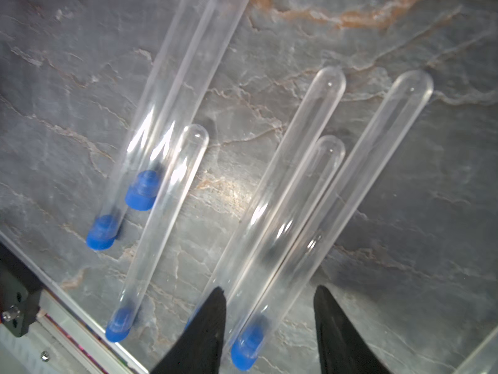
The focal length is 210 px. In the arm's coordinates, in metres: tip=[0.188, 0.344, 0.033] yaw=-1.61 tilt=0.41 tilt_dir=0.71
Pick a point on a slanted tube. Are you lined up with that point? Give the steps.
Slanted tube: pixel (407, 98)
Where the gripper would land: (281, 274)
Error right in the image ~ 0.052 m
Error up in the image ~ 0.084 m
Image right, in the arm's axes = (cos(yaw), sin(yaw)) = (cos(-1.61), sin(-1.61)) = (-0.039, -0.999)
Image up, in the arm's axes = (-sin(yaw), cos(yaw)) = (0.999, -0.039)
Move = error right * image right + error up * image up = 0.052 * (-0.039, -0.999) + 0.084 * (0.999, -0.039) = (0.082, -0.055) m
Goal = tip + move = (0.188, 0.344) + (0.082, -0.055) = (0.270, 0.289) m
Length of the move = sqrt(0.082**2 + (-0.055)**2) = 0.099 m
Lined up (within 0.02 m)? 0.099 >= 0.02, so no
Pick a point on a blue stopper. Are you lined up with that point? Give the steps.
Blue stopper: pixel (141, 194)
Where the gripper would land: (281, 274)
Error right in the image ~ -0.080 m
Error up in the image ~ 0.039 m
Image right, in the arm's axes = (cos(yaw), sin(yaw)) = (cos(-1.61), sin(-1.61)) = (-0.039, -0.999)
Image up, in the arm's axes = (-sin(yaw), cos(yaw)) = (0.999, -0.039)
Move = error right * image right + error up * image up = -0.080 * (-0.039, -0.999) + 0.039 * (0.999, -0.039) = (0.042, 0.078) m
Goal = tip + move = (0.188, 0.344) + (0.042, 0.078) = (0.230, 0.422) m
Length of the move = sqrt(0.042**2 + 0.078**2) = 0.089 m
Lined up (within 0.02 m)? 0.089 >= 0.02, so no
